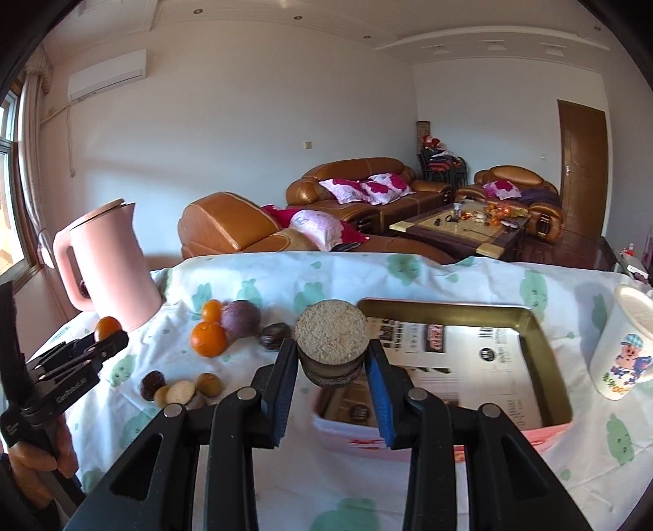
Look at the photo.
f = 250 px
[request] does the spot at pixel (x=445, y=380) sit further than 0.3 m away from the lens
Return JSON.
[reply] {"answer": false}
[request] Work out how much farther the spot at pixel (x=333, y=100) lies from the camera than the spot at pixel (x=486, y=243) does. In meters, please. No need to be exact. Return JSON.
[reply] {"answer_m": 1.3}
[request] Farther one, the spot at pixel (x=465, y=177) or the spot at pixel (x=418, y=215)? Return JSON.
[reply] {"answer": "spot at pixel (x=465, y=177)"}
